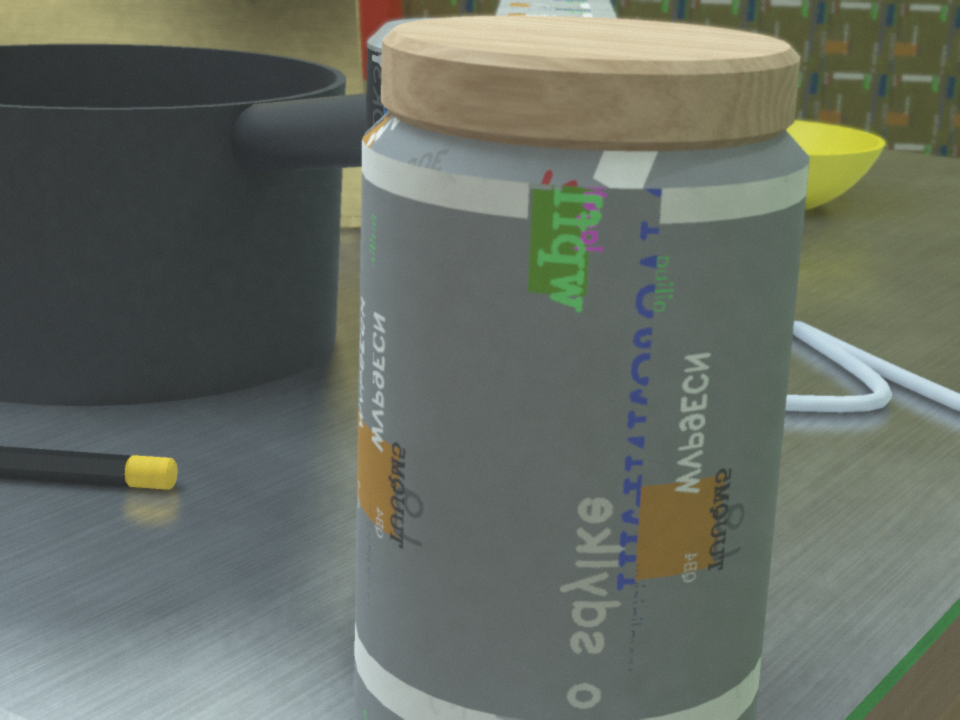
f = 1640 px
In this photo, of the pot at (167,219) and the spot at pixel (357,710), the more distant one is the pot at (167,219).
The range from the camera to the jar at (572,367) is 27.5 centimeters.
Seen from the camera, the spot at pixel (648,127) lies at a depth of 26.7 centimeters.
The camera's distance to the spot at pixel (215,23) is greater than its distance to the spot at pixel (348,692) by 36.0 centimeters.
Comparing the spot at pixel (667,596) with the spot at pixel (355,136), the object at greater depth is the spot at pixel (355,136).
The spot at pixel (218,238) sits 52.1 centimeters from the camera.
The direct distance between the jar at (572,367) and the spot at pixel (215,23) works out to 47.8 centimeters.
